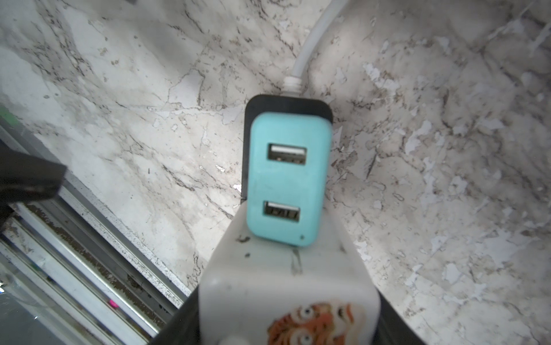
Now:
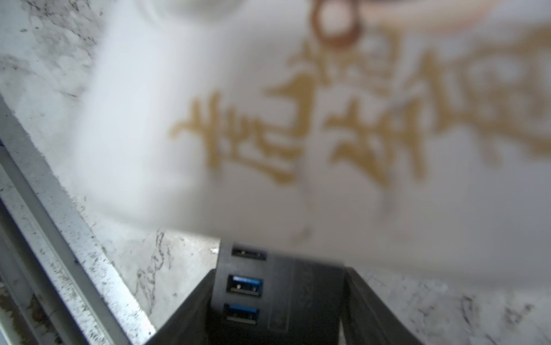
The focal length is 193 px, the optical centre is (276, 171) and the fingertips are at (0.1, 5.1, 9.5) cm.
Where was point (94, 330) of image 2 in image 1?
[167, 292]
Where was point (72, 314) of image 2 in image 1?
[153, 285]
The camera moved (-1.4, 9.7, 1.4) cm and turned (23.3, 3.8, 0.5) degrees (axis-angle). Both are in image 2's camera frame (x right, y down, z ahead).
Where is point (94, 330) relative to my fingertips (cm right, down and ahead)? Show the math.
Same point in image 1: (167, 292)
Lens distortion: small
Corrected for the turn = (167, 292) rotated by (-23.3, -3.8, -0.5) degrees = (89, 467)
Disparity in y = 467 - 330 = 137 px
Pixels from centre = 467 - 171 = 296 px
Depth = (focal length * move down - pixels from centre * move ahead) / disparity = (193 * 9.7 - 296 * 1.4) / 137 = (1872.1 - 414.4) / 137 = 1457.7 / 137 = 10.6 cm
Right of the camera ~ -10.0 cm
Down from the camera ~ 8.1 cm
From the fingertips = (right, down, depth) - fingertips = (-10.0, 8.1, 10.6) - (0.1, 5.1, 9.5) = (-10.1, 3.0, 1.1) cm
Between the fingers? no
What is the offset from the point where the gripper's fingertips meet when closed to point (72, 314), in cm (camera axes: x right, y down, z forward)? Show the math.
Same point in image 1: (153, 285)
Lens distortion: small, but non-square pixels can throw off triangulation
Depth by eye ~ 11.6 cm
Right of the camera ~ -12.3 cm
Down from the camera ~ 8.1 cm
From the fingertips = (right, down, depth) - fingertips = (-12.3, 8.1, 11.6) - (0.1, 5.1, 9.5) = (-12.4, 3.0, 2.1) cm
Between the fingers? no
